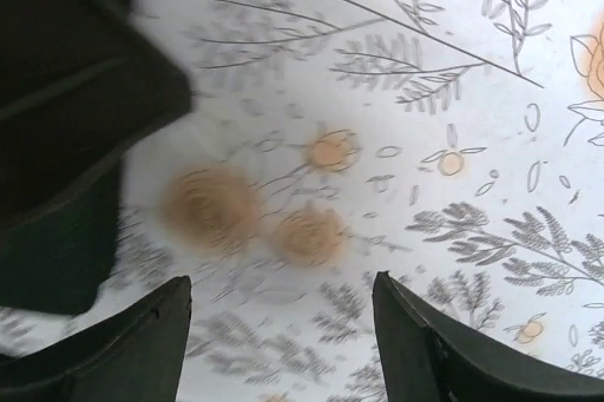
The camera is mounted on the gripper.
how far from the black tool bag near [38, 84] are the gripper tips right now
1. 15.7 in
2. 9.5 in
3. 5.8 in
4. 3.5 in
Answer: 4
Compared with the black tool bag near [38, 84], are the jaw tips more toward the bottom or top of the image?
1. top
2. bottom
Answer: 2
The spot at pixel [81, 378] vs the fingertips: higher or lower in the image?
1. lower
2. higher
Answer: 1
